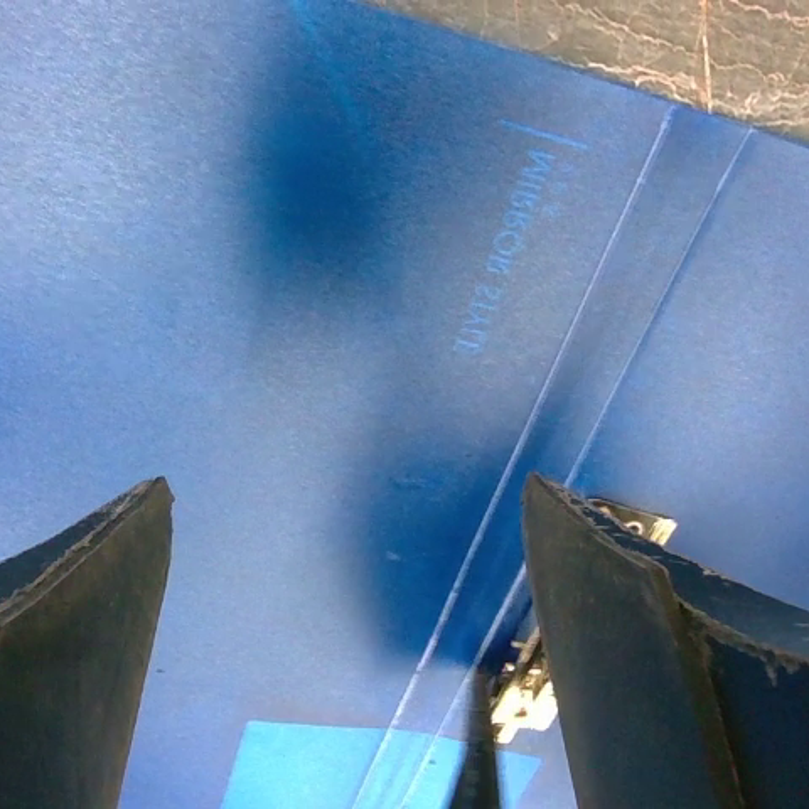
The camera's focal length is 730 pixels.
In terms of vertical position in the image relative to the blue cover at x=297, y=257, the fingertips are further down.
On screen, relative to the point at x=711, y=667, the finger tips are higher.
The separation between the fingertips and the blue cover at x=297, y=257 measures 6.6 cm.
